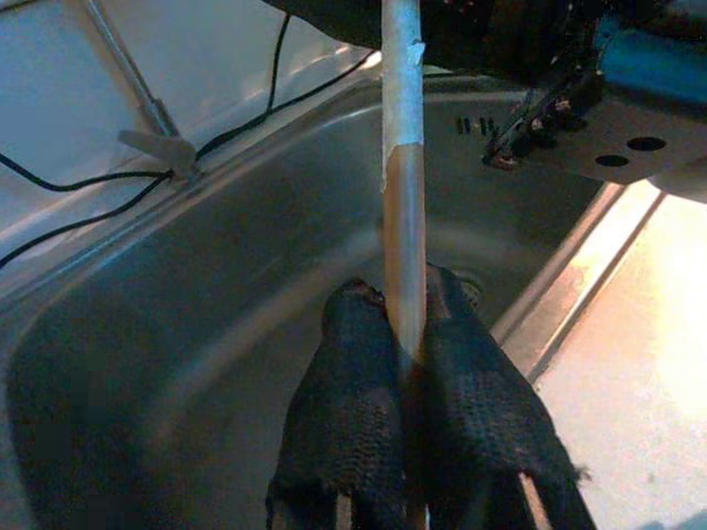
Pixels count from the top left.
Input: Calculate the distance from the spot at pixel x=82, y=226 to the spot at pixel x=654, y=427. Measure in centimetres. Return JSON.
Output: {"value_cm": 50.5}
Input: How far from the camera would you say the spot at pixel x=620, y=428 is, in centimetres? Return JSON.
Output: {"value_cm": 15.3}
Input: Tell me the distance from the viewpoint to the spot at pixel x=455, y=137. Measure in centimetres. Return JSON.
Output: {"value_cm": 48.6}
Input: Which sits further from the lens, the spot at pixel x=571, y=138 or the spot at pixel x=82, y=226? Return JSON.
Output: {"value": "spot at pixel x=82, y=226"}
